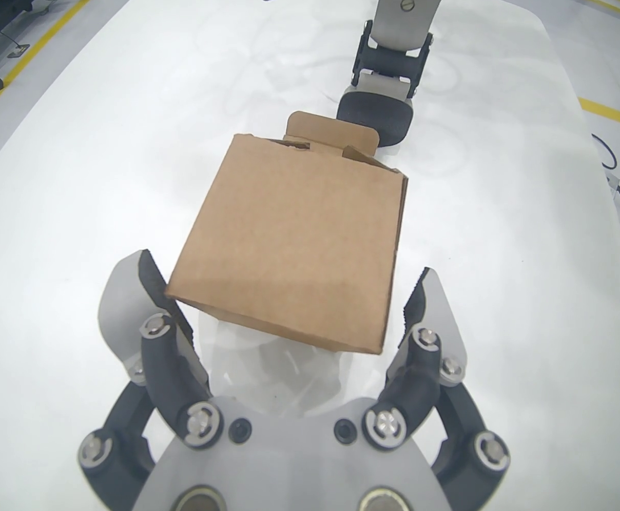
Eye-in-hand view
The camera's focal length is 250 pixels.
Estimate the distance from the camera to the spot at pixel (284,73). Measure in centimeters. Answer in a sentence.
Measured from the camera, the spot at pixel (284,73) is 24.7 centimetres away.

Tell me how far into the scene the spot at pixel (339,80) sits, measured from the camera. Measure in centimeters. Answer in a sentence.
Along the camera's viewing axis, the spot at pixel (339,80) is 25.0 centimetres out.

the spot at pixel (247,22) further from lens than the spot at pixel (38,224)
yes

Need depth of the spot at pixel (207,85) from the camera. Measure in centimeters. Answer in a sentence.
The z-distance from the camera to the spot at pixel (207,85) is 23.4 centimetres.

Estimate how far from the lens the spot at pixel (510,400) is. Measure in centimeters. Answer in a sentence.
Seen from the camera, the spot at pixel (510,400) lies at a depth of 15.7 centimetres.

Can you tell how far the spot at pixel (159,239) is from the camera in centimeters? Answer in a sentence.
The camera sees the spot at pixel (159,239) at a depth of 17.4 centimetres.

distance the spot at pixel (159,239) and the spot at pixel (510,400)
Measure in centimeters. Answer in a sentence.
distance from the spot at pixel (159,239) to the spot at pixel (510,400) is roughly 26.6 centimetres

